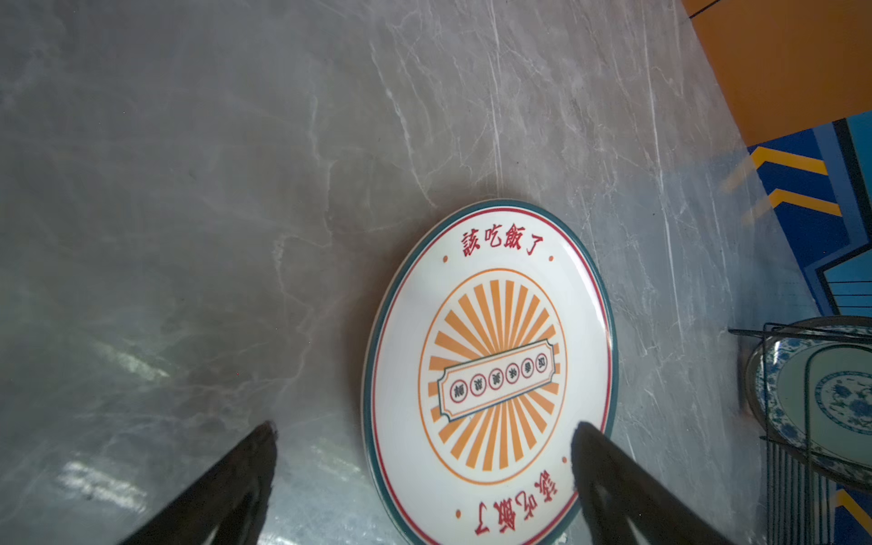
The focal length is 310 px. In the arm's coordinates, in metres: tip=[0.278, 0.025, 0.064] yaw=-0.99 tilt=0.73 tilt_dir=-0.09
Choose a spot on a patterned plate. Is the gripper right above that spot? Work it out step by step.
Patterned plate: pixel (492, 353)
Spot straight below the gripper: (377, 405)
Offset right in the image ≈ 0.070 m
Offset up in the image ≈ 0.012 m
Image right, in the arm's axes = (cos(yaw), sin(yaw)) = (cos(-0.99), sin(-0.99)) = (0.549, -0.836)
Image up, in the arm's axes = (-sin(yaw), cos(yaw)) = (0.836, 0.549)
Move = offset right · image right + offset up · image up = 0.070 · (0.549, -0.836) + 0.012 · (0.836, 0.549) = (0.048, -0.052) m
Goal = tip + move = (0.278, 0.025) + (0.048, -0.052) = (0.326, -0.027) m
Distance to move = √(0.048² + (-0.052)²) = 0.071 m
Lined up (within 0.02 m)? 0.071 ≥ 0.02, so no
